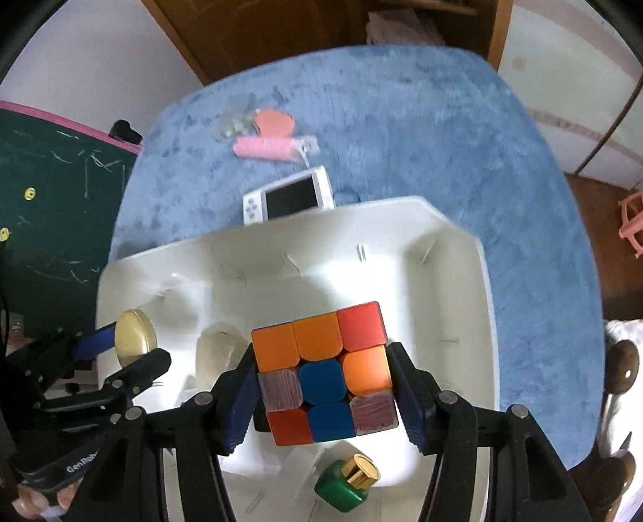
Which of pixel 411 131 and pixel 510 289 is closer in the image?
pixel 510 289

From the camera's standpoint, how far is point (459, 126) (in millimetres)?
240

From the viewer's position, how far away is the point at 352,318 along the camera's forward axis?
0.099 meters

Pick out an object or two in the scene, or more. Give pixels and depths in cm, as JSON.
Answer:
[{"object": "white handheld game", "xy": [287, 196], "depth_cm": 22.9}, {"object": "green bottle", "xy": [344, 483], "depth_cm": 13.3}, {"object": "puzzle cube", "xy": [323, 371], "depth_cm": 9.4}, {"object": "bench", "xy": [426, 126], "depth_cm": 24.9}]

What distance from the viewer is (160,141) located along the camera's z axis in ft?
1.183

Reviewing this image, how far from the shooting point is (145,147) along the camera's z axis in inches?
14.62

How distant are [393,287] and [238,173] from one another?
218 millimetres

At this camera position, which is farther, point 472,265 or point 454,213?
point 454,213

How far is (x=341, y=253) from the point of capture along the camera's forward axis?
0.204 m

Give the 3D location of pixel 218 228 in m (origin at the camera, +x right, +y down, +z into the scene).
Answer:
(-0.113, -0.037, 0.264)

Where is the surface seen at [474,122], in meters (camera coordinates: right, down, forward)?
(0.183, -0.174, 0.238)

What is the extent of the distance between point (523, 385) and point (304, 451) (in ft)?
0.638

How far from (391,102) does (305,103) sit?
0.112 m

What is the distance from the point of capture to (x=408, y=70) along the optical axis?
0.286 metres

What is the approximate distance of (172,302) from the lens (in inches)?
9.85

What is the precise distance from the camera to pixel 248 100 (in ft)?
1.083

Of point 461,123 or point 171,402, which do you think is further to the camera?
point 461,123

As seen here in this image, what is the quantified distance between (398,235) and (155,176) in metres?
0.374
